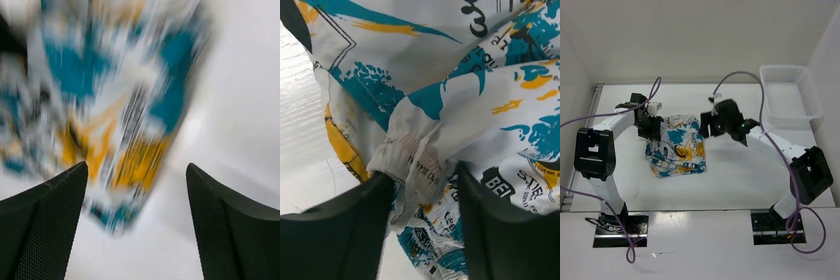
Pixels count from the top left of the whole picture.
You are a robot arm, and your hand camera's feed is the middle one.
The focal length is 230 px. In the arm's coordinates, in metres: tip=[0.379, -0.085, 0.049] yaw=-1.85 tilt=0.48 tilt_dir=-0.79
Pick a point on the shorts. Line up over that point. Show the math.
Shorts: pixel (510, 87)
Spot straight below the gripper: (424, 167)
Gap right in the picture ≈ 0.045 m
Gap up in the picture ≈ 0.053 m
Picture right, in the arm's axes = (cos(yaw), sin(yaw)) = (cos(-1.85), sin(-1.85)) = (-0.276, -0.961)
Picture up, in the arm's axes = (-sin(yaw), cos(yaw)) = (0.961, -0.276)
Move = gap right × picture right + gap up × picture up = 0.045 × (-0.276, -0.961) + 0.053 × (0.961, -0.276) = (0.039, -0.058) m
Goal = tip + move = (0.379, -0.085) + (0.039, -0.058) = (0.418, -0.143) m
Length of the move = √(0.039² + (-0.058)²) = 0.070 m
Lined up to begin with (within 0.02 m)? 0.070 ≥ 0.02, so no
